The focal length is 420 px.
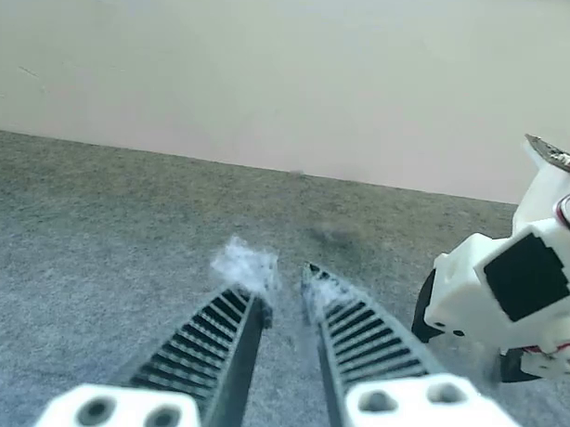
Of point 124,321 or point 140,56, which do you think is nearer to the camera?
point 124,321

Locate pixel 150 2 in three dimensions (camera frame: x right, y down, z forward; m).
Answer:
(-0.123, -0.194, 0.385)

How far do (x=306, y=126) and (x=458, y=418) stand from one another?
1.276 feet

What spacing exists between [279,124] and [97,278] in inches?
9.32

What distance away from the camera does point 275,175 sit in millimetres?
462

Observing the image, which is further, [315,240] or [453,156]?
[453,156]

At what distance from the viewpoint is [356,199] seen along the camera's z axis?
1.460ft

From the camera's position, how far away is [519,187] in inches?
18.04

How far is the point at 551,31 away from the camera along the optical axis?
14.69 inches

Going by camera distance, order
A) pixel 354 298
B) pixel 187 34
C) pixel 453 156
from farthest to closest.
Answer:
pixel 453 156 > pixel 187 34 > pixel 354 298

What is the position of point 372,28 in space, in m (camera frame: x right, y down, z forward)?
(0.080, -0.170, 0.384)

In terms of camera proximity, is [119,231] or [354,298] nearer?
[354,298]

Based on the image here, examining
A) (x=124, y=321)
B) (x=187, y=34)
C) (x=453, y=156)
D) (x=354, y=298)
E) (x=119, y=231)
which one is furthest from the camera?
(x=453, y=156)

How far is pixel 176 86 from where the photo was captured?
0.425 m

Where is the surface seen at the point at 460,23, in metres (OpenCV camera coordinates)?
(0.158, -0.170, 0.377)

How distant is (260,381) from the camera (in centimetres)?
24.6

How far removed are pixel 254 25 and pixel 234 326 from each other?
34.8cm

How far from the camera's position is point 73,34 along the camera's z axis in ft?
1.331

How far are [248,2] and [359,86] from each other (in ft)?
0.427

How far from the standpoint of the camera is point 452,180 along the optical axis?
0.461 metres

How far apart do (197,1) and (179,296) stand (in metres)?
0.266

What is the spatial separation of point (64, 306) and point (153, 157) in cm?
22.3

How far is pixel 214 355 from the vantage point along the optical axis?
9.6 centimetres
